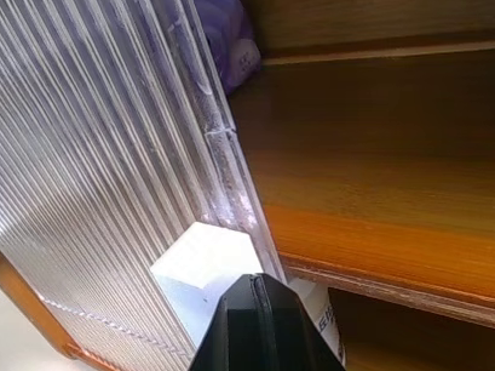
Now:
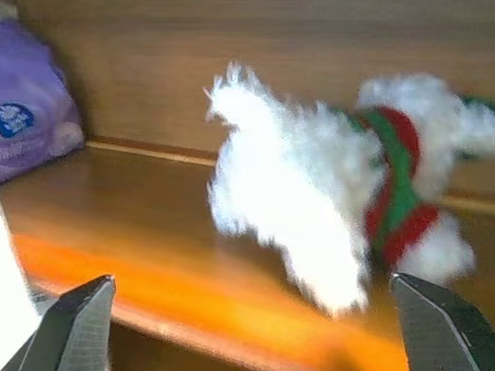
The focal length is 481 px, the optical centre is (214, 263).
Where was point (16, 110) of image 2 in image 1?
hidden
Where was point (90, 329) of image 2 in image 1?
on the gripper
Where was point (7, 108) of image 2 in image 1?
hidden
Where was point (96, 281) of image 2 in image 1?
on the gripper
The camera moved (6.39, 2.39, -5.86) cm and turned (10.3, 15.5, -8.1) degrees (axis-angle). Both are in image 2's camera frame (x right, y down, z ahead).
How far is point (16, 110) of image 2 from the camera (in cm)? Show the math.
In image 1: hidden, so can't triangulate
Estimated depth ≈ 33.0 cm
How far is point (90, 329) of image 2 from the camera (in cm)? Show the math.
In image 1: it moves with the camera, so can't triangulate
Estimated depth ≈ 9.4 cm
